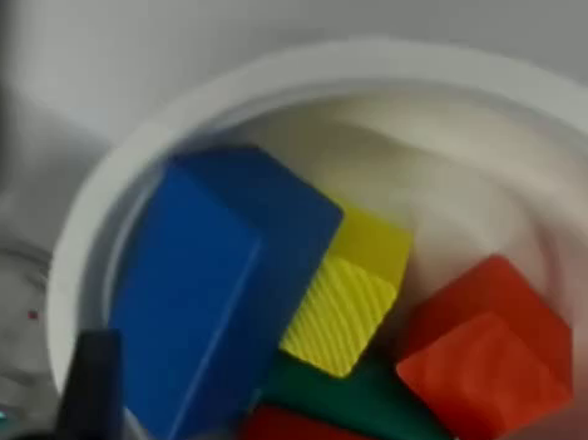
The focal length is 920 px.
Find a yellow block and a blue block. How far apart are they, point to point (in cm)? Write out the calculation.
Yellow block: at (352, 297), depth ~ 20.6 cm
Blue block: at (215, 277), depth ~ 17.7 cm
Difference across the image ~ 3.2 cm
Depth difference = 20.6 - 17.7 = 2.9 cm
Distance = sqrt(difference across the image**2 + depth difference**2) = sqrt(3.2**2 + 2.9**2) = 4.3 cm
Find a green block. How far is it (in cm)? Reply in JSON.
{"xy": [357, 406], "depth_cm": 21.7}
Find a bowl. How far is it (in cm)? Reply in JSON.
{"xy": [364, 64], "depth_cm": 17.7}
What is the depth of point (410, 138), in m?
0.216
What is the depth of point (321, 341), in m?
0.211
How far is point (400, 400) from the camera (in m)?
0.222
